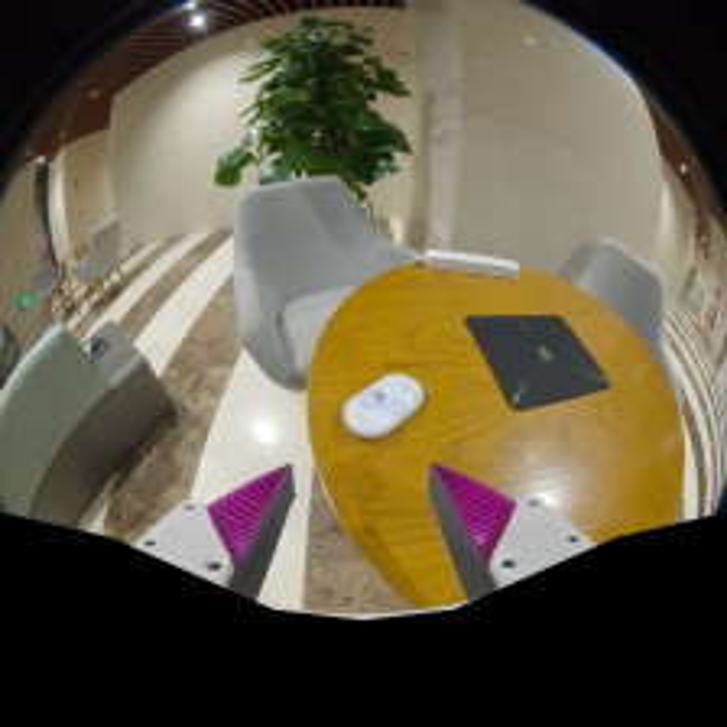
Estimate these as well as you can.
Give me the range from the camera to the white mouse. Report lengths in cm. 30.5cm.
Tell me how wide the white mouse is. Report lengths in cm. 4.8cm.
